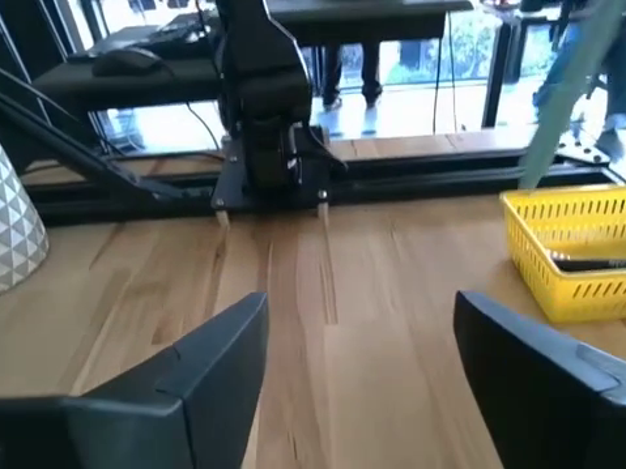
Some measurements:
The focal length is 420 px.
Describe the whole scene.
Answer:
Two dark gripper jaws reach over a wood-grain table, with a yellow slotted basket on the right and part of a grey and white patterned object on the left. Black equipment is fixed at the table's far side. Beyond it are another dark table, people's legs and bright windows.
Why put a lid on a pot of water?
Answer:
So it boils faster.
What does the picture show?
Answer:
A robot gripper's view of a wooden tabletop with a yellow plastic basket on the right and black equipment mounted at the back.
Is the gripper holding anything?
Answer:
No, its jaws are open with nothing between them.
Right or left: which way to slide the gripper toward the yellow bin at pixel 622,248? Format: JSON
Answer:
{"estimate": "right"}
